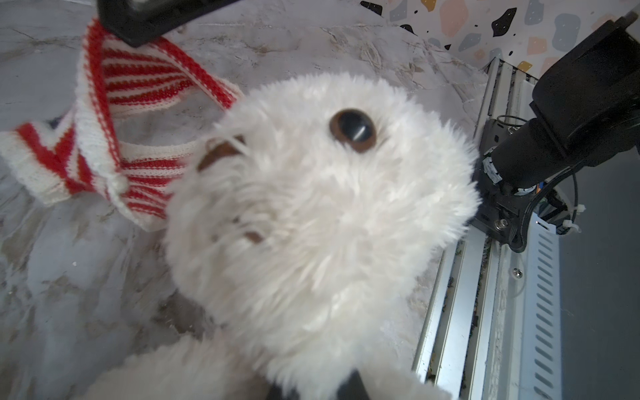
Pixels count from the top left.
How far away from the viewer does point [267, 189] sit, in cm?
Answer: Around 5.6 cm
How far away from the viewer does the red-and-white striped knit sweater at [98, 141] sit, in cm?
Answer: Around 11.5 cm
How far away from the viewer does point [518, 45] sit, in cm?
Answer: Around 45.7 cm
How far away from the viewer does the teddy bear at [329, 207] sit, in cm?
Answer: Around 5.7 cm
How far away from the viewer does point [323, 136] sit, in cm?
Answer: Around 6.2 cm
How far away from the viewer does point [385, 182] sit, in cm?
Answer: Around 6.3 cm
